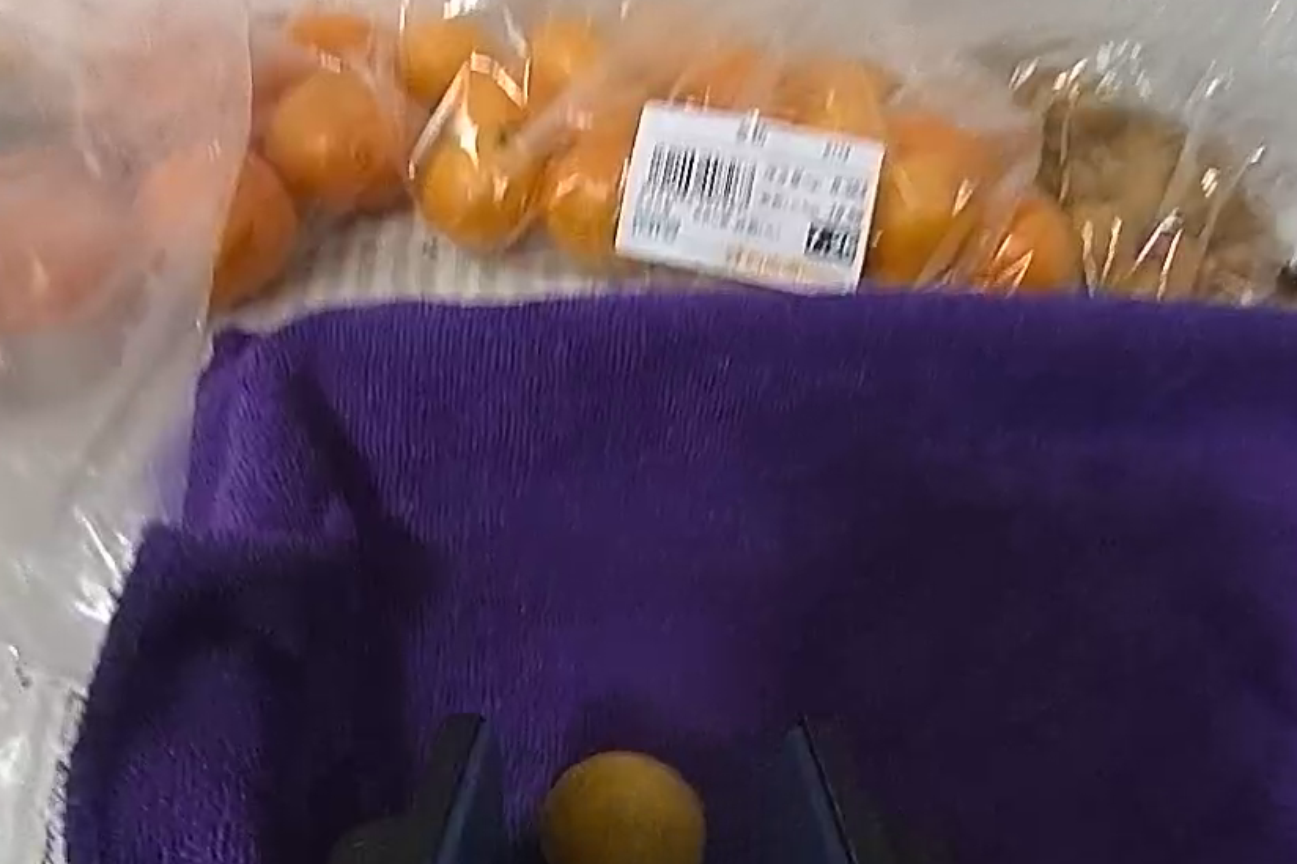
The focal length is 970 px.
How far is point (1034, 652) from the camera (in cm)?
17.2
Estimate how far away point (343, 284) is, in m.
0.221
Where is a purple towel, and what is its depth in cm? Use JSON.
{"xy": [973, 539], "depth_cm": 18.5}
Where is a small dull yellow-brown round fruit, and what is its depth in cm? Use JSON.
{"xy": [622, 841], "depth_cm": 12.7}
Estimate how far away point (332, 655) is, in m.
0.140
